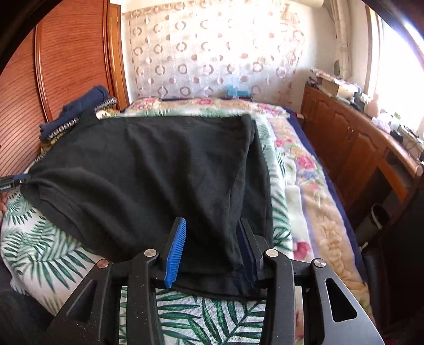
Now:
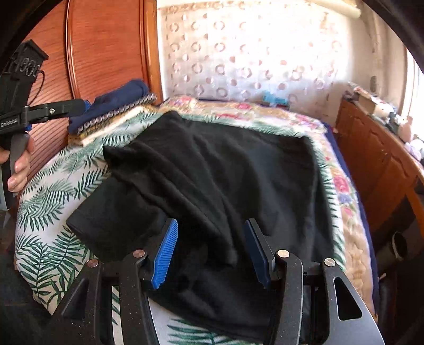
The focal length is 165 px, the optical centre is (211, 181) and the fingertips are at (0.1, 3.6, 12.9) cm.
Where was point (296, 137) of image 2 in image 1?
[238, 116]
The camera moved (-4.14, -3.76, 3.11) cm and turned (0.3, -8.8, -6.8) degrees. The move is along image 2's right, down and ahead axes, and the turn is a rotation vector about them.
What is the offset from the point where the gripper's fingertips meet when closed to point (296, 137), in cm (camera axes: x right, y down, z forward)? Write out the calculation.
Same point in image 1: (238, 116)
Lens distortion: too large to triangulate
Estimated depth ≈ 27.2 cm
Right of the camera ≈ 16.0 cm
Down from the camera ≈ -8.1 cm
From the fingertips = (right, down, depth) - fingertips = (16.0, -8.1, 27.2) - (0.1, 3.6, 12.9) = (15.9, -11.7, 14.3) cm
Between the fingers? no
